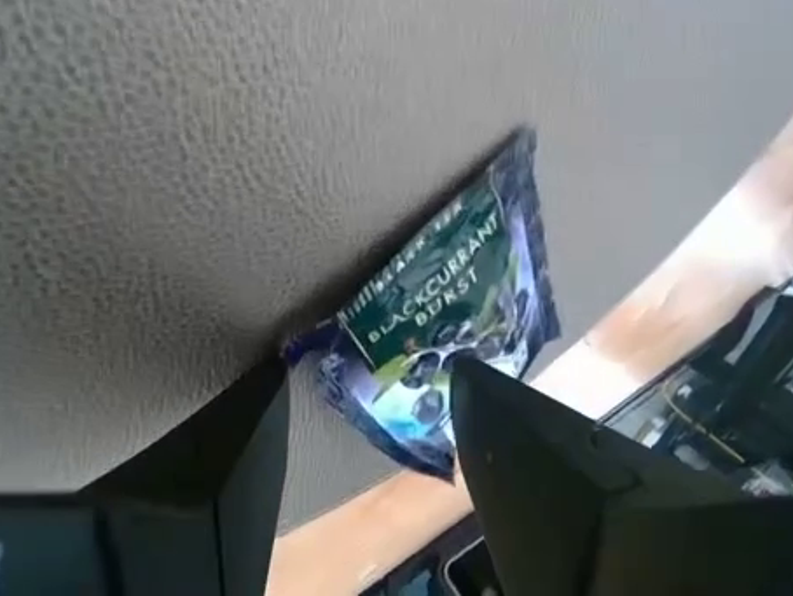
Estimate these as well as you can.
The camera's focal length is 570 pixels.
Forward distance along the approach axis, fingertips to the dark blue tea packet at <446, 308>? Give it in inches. Projected onto the approach axis, the distance from the fingertips to the dark blue tea packet at <446, 308> comes to 0.5 in.
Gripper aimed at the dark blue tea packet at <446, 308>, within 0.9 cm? no
